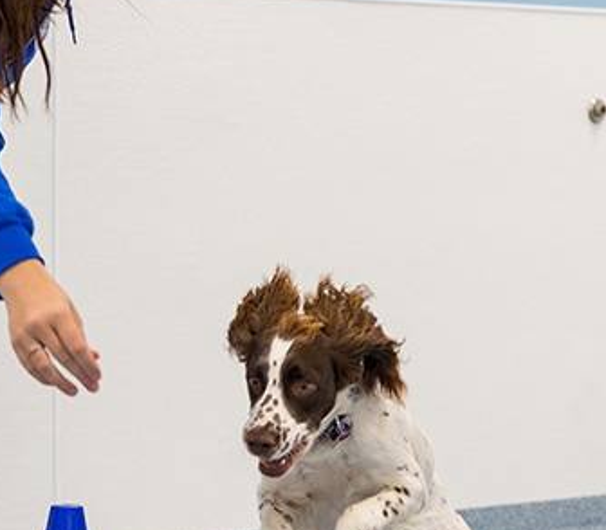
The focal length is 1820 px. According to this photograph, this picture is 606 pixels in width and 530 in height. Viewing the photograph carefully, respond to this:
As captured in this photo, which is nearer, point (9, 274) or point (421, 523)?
point (9, 274)

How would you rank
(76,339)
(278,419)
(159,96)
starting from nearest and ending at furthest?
(76,339)
(278,419)
(159,96)

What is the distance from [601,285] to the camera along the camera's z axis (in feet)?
16.5

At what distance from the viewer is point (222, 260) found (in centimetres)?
433

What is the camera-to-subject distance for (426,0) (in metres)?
4.65

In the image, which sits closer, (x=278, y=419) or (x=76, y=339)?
(x=76, y=339)

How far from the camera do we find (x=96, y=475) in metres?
4.12

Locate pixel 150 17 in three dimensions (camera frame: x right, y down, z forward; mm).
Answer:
(-351, -571, 4182)

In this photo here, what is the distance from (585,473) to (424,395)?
1.99 ft

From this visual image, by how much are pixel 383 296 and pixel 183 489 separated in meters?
0.73

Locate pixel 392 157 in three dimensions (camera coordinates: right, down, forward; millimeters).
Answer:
(224, -271, 4622)

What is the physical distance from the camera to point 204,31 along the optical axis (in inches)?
168

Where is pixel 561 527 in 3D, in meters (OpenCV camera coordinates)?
(0.69, 0.71, 4.93)

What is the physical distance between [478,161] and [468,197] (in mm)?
101

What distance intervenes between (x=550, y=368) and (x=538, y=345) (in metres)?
0.08

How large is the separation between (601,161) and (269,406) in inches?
111

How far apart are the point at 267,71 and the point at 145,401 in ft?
2.80

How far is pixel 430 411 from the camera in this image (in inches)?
184

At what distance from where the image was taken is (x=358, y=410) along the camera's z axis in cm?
253

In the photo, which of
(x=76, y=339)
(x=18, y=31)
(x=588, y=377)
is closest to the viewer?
(x=76, y=339)

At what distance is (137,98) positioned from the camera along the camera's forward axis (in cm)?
417

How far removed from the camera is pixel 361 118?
456cm
